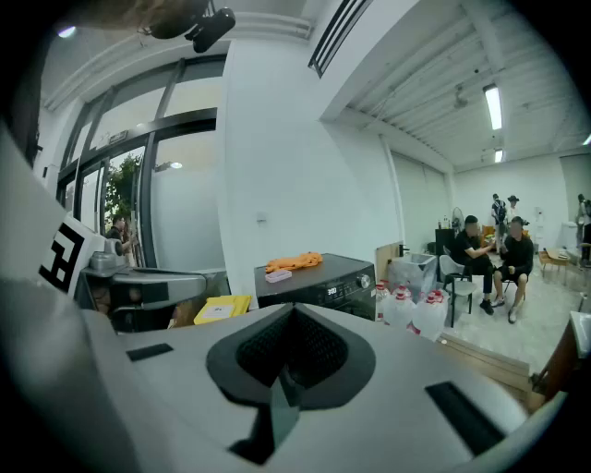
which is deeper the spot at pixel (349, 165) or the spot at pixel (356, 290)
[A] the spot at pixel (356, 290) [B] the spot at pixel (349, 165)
[B]
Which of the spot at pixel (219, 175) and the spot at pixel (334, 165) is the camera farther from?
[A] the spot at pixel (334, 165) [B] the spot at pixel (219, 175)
[A]
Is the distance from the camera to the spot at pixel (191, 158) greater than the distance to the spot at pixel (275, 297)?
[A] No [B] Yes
[B]
